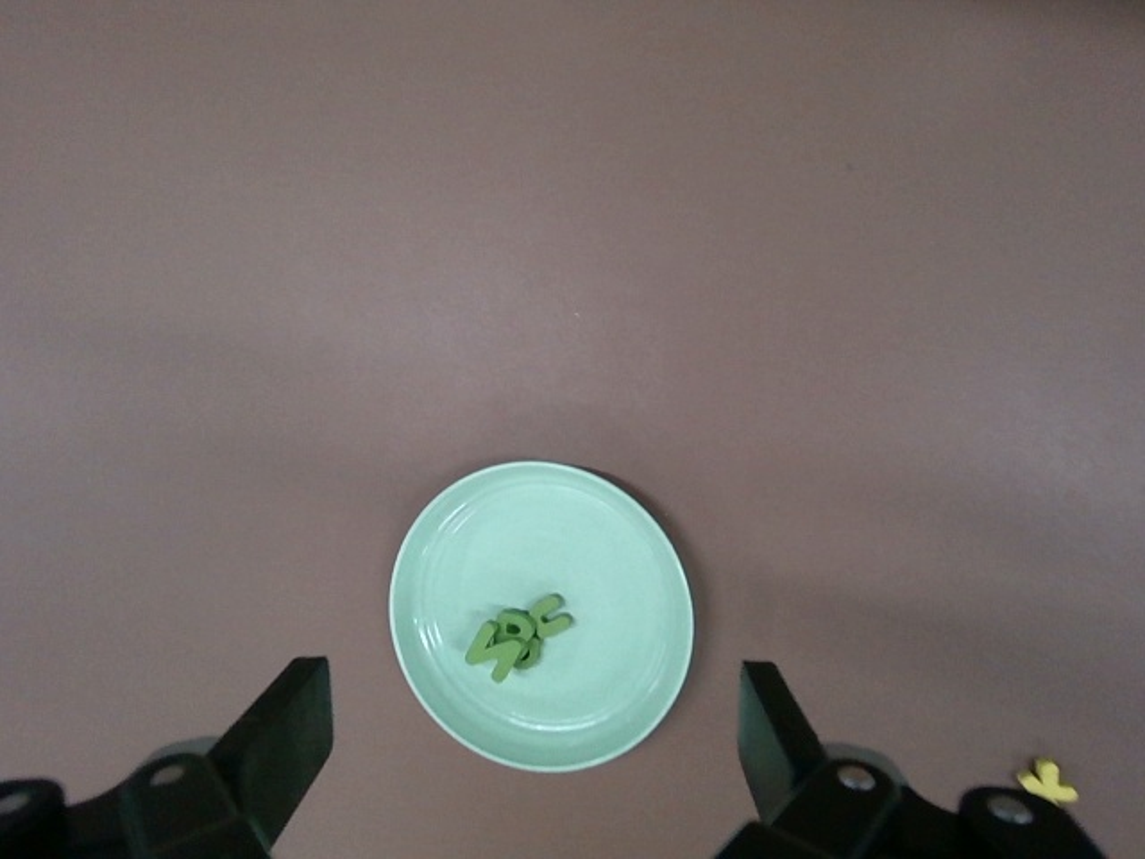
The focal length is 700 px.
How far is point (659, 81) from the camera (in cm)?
43.6
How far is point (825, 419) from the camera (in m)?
0.425
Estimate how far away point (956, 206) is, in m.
0.405
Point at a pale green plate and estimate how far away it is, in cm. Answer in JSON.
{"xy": [519, 532], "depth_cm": 46.1}
